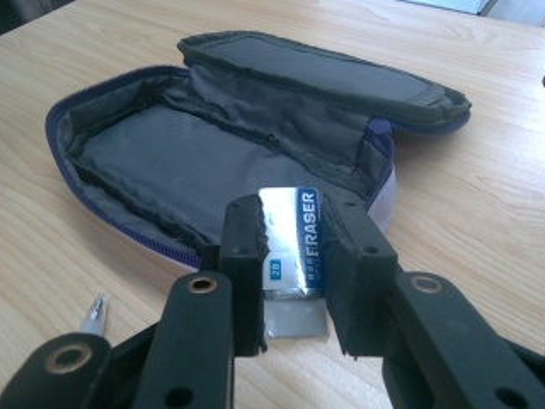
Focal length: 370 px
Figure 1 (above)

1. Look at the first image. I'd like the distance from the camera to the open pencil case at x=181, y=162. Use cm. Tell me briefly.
Roughly 25.1 cm.
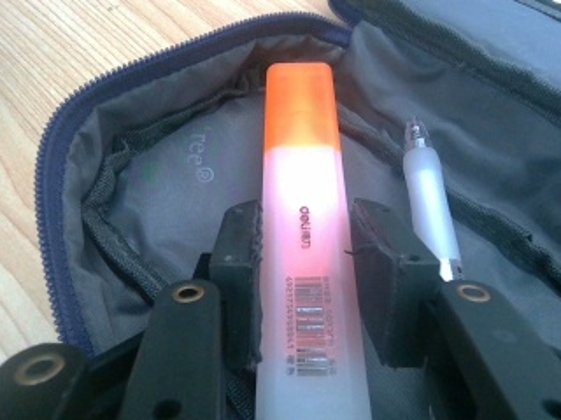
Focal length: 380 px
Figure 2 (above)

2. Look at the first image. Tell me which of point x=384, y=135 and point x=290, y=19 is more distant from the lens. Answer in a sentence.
My answer is point x=290, y=19.
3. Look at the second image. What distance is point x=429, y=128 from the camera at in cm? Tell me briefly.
Around 13.9 cm.
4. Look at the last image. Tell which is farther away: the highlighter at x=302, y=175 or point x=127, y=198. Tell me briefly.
Probably point x=127, y=198.
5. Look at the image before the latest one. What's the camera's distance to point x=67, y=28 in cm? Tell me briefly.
Close to 42.1 cm.
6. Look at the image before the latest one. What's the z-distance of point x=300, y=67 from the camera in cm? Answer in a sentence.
Point x=300, y=67 sits about 27.5 cm away.
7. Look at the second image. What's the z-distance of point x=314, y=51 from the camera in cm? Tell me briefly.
About 15.0 cm.
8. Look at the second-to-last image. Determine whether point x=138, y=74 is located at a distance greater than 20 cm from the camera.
Yes
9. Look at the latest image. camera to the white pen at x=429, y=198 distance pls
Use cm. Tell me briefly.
Around 11.6 cm.
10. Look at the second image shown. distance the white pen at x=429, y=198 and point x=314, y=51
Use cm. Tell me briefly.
About 7.5 cm apart.
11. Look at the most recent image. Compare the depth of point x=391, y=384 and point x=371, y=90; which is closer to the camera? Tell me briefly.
Should be point x=391, y=384.
